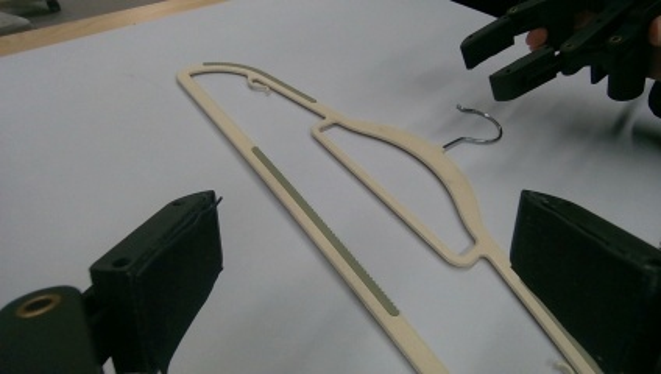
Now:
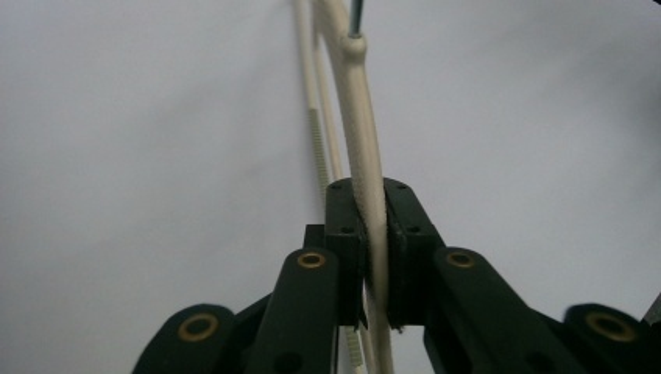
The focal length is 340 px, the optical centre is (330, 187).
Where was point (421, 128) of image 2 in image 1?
[384, 157]
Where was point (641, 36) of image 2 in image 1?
hidden
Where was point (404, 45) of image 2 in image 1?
[355, 97]
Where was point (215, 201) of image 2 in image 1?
hidden
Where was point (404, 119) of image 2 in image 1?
[367, 152]
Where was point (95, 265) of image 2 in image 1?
hidden
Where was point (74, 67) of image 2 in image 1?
[52, 155]
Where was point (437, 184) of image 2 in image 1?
[409, 201]
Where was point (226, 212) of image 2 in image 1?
hidden
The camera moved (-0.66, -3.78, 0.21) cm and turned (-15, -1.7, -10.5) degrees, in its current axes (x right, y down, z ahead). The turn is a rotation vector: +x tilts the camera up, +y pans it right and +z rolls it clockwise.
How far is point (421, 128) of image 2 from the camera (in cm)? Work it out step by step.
Match in image 1: (384, 157)
Lens distortion: small
With the camera's turn undone = (384, 157) rotated by (15, 1.7, 10.5) degrees = (411, 75)
Parallax in y = 75 − 128 = -53 px
Pixels from centre = 75 − 187 = -112 px
Depth = (focal length × move down − pixels from centre × move ahead) ÷ parallax = (340 × (-3.78) − (-112) × 0.21) ÷ (-53) = (-1285.2 − (-23.52)) ÷ (-53) = -1261.68 ÷ (-53) = 23.8 cm
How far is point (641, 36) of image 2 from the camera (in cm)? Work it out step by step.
Match in image 1: hidden, so can't triangulate
Depth ≈ 33.3 cm
